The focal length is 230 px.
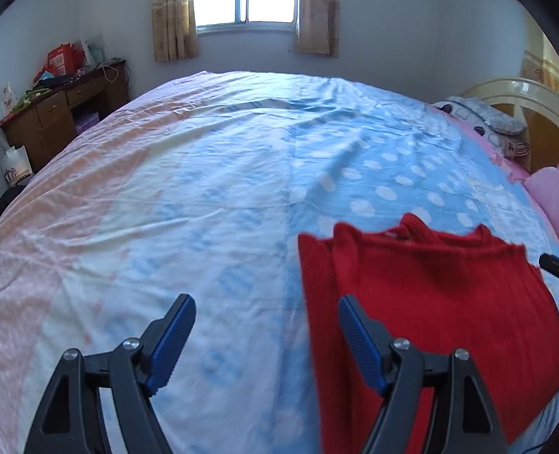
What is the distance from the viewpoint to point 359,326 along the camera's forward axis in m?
0.085

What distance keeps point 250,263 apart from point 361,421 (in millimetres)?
147

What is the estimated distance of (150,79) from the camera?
1531mm

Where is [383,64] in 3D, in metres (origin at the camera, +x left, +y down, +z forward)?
(-0.902, -1.376, 1.440)

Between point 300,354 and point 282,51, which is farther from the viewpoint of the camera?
point 282,51

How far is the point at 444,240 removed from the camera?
215mm

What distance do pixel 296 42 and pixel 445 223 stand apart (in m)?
1.820

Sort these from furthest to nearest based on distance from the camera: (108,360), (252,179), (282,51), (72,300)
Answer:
(282,51) → (252,179) → (72,300) → (108,360)

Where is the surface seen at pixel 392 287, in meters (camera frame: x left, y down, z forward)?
(-0.090, 0.046, 0.162)

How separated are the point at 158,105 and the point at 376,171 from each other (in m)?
0.540

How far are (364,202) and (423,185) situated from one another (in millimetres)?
135

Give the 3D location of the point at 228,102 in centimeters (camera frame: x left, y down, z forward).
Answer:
(12.2, -31.6, 51.1)

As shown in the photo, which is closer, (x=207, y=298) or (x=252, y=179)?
(x=207, y=298)

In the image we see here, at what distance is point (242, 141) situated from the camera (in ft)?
1.139

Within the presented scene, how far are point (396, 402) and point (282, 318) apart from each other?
4.74 inches

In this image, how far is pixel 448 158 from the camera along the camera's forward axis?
15.97 inches

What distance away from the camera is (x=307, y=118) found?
44.8 centimetres

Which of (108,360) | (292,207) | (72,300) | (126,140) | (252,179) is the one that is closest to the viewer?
(108,360)

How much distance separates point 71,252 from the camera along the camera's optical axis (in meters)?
0.173

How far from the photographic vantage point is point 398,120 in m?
0.548

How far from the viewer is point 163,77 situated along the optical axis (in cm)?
153.8

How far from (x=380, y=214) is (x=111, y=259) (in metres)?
0.291

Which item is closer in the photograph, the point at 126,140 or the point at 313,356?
the point at 313,356
